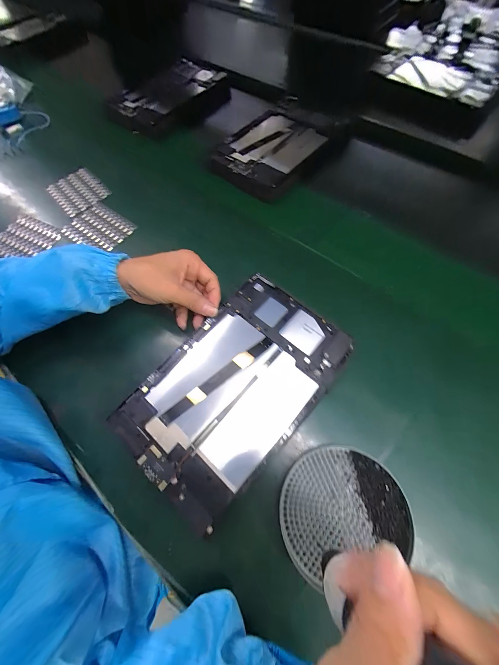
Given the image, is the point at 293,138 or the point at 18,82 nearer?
the point at 293,138

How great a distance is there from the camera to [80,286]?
25.9cm

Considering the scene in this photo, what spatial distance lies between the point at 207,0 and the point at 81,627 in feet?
5.536

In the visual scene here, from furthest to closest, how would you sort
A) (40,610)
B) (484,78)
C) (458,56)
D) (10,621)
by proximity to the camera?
(458,56), (484,78), (40,610), (10,621)

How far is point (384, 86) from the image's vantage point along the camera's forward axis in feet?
1.743

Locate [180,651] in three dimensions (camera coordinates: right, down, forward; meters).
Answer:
(-0.049, 0.229, 0.182)

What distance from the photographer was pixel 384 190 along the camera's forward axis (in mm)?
423

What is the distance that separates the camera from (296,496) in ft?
0.798

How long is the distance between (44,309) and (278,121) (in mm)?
497

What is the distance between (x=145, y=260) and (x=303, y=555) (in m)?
0.326

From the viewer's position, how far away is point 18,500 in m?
0.195

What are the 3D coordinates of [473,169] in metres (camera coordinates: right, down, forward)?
(0.436, -0.317, 0.493)

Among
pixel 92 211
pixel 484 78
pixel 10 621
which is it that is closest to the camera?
pixel 10 621

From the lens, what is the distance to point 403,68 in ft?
1.809

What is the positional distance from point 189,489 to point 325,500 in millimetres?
128

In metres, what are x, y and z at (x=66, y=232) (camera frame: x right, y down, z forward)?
(-0.290, -0.158, 0.402)

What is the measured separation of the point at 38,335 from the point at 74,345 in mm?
41

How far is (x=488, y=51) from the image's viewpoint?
0.637 metres

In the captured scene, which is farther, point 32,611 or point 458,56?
point 458,56

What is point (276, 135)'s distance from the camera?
0.450 meters

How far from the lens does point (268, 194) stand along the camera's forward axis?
396mm

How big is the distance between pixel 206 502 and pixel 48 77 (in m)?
1.046

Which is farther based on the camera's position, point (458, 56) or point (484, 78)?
point (458, 56)
